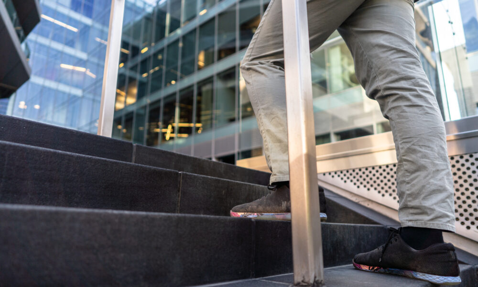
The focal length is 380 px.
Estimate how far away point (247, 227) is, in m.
1.010
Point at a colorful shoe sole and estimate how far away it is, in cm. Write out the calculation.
Pixel: (270, 216)
Endpoints: (230, 214), (326, 218)
Span in pixels = sqrt((326 - 230)^2 + (218 - 214)^2) = 96 px
Actual span: about 28.7 cm
Depth = focal length * actual span / span in pixels = 380 * 28.7 / 96 = 113.6 cm
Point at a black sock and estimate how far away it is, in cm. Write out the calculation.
Pixel: (421, 237)
Endpoints: (400, 235), (442, 238)
Span in pixels = sqrt((442 - 400)^2 + (238 - 235)^2) = 42 px
Actual span: about 11.9 cm
Depth = focal length * actual span / span in pixels = 380 * 11.9 / 42 = 107.7 cm
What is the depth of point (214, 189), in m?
1.332
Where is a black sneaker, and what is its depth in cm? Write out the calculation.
Pixel: (274, 205)
Endpoints: (231, 210), (325, 199)
Span in pixels = sqrt((325 - 231)^2 + (210 - 199)^2) = 95 px
Actual span: about 28.4 cm
Depth = focal length * actual span / span in pixels = 380 * 28.4 / 95 = 113.6 cm
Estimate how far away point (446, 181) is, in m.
1.051
